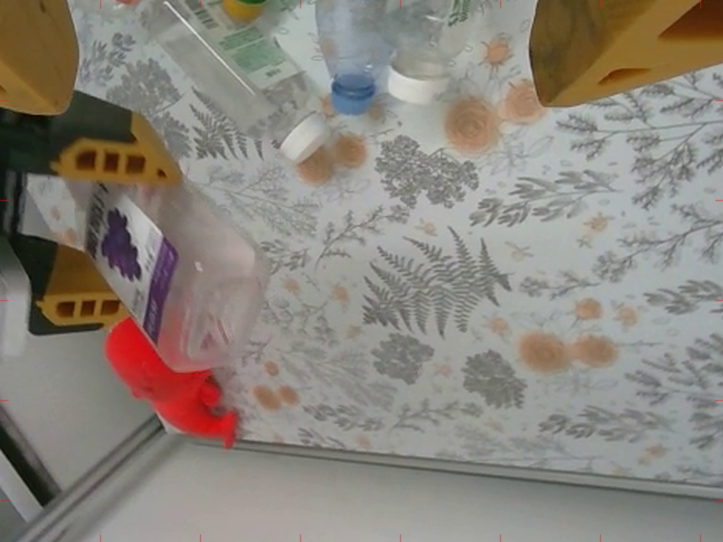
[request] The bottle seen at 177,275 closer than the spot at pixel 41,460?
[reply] Yep
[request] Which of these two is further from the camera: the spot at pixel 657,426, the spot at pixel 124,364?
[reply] spot at pixel 124,364
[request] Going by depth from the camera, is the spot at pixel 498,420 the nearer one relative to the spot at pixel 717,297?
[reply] Nope
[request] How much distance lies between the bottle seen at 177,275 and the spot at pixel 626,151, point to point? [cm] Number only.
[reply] 29.9
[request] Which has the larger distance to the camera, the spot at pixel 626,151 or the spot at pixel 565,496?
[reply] spot at pixel 565,496
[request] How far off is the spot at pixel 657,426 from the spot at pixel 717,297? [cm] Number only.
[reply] 12.5
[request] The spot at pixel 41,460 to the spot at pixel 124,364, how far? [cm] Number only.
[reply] 33.4
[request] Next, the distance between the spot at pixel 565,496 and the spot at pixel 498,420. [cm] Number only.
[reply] 11.3
